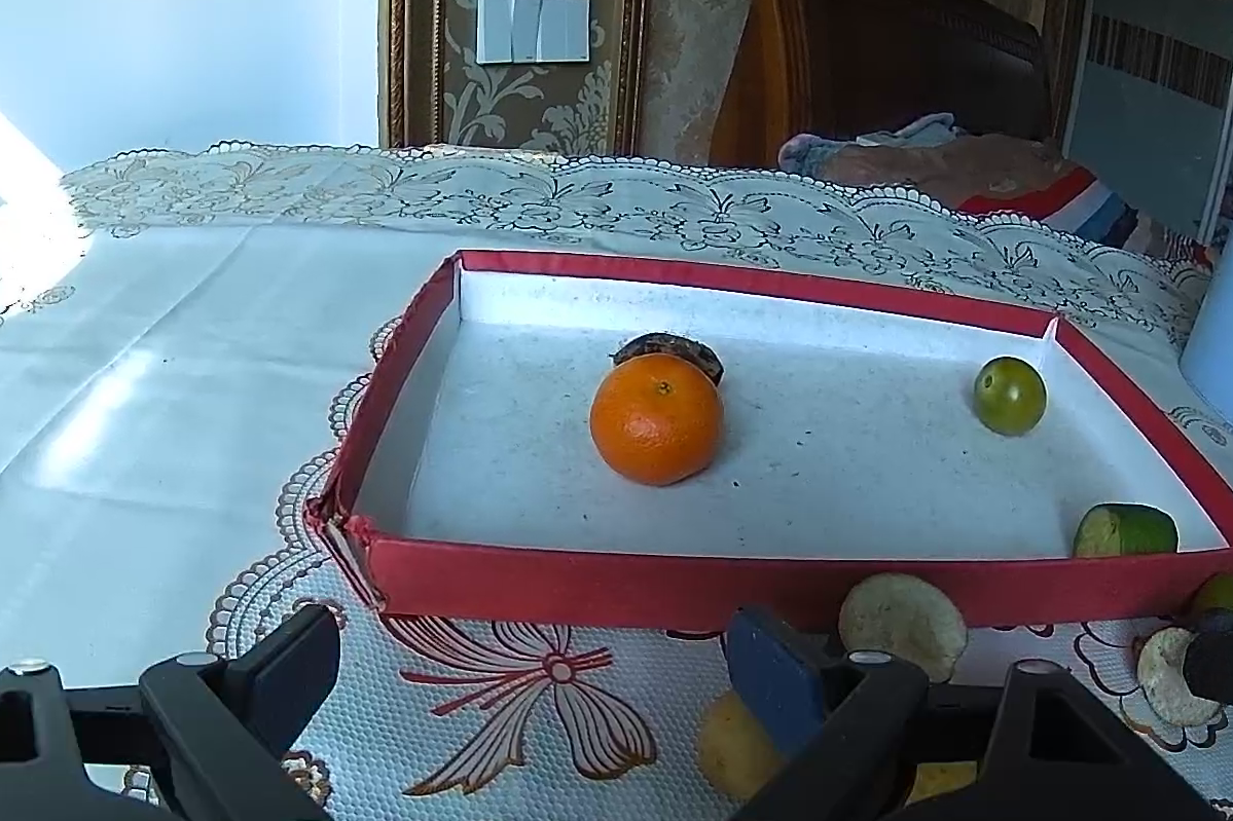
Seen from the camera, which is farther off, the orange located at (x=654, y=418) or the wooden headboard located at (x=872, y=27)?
the wooden headboard

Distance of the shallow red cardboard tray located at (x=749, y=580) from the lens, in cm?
17.9 cm

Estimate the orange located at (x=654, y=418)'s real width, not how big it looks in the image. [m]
0.043 m

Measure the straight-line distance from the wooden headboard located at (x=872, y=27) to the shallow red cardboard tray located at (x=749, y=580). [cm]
144.6 cm

